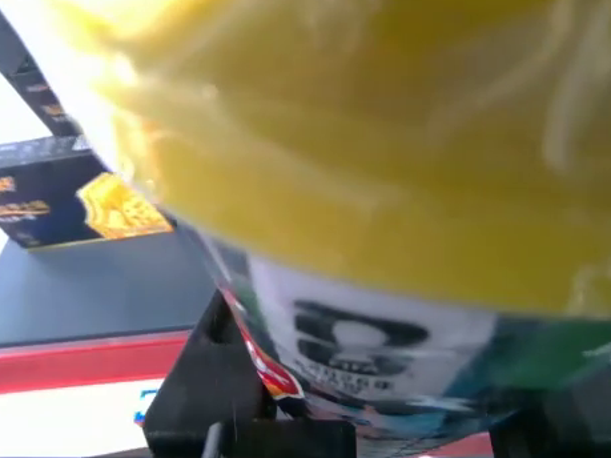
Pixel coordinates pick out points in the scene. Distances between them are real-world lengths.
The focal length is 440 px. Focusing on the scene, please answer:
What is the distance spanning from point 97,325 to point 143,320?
0.128ft

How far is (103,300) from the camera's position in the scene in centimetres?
38.7

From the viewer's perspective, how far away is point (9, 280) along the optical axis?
0.423 metres

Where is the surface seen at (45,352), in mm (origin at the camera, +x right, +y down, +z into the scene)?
(-209, 100, 368)

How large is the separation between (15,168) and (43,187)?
0.077 ft

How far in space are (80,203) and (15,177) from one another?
0.050 meters

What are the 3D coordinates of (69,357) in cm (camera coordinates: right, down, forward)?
(-19.0, 10.4, 36.8)

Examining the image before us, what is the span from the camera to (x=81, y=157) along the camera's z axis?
0.354 meters

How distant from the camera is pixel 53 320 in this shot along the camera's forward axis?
0.383 metres

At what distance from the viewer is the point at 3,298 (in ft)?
1.343

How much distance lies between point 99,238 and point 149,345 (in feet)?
0.428

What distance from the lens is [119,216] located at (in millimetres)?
402

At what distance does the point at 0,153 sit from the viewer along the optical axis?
1.234 ft

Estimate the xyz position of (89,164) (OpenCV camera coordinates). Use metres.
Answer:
(-0.169, -0.051, 0.359)

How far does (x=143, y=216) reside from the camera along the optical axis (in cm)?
40.2

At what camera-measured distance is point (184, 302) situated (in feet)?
1.213
